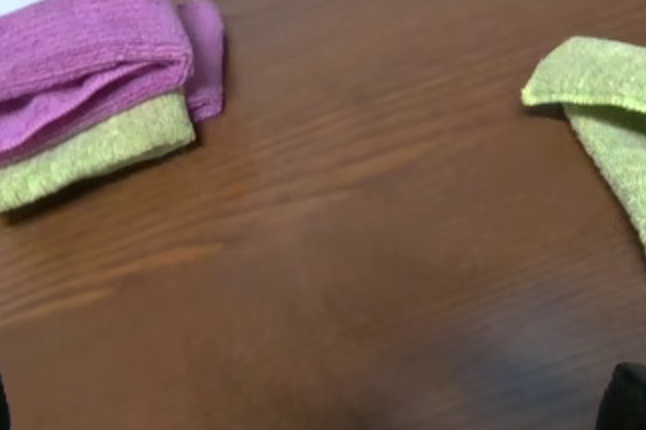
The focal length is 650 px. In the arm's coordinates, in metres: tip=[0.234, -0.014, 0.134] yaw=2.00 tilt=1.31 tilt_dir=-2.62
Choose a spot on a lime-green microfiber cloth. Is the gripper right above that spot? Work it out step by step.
Lime-green microfiber cloth: pixel (145, 133)
Where the gripper would land: below the picture
Error right in the picture ≈ -0.131 m
Error up in the picture ≈ 0.243 m
Picture right, in the arm's axes = (cos(yaw), sin(yaw)) = (cos(2.00), sin(2.00)) = (-0.416, 0.909)
Picture up, in the arm's axes = (-sin(yaw), cos(yaw)) = (-0.909, -0.416)
Move = error right × picture right + error up × picture up = -0.131 × (-0.416, 0.909) + 0.243 × (-0.909, -0.416) = (-0.166, -0.220) m
Target = tip + move = (0.234, -0.014) + (-0.166, -0.220) = (0.068, -0.234) m
Distance to move = √((-0.166)² + (-0.220)²) = 0.276 m
Lined up (within 0.02 m)? 0.276 ≥ 0.02, so no
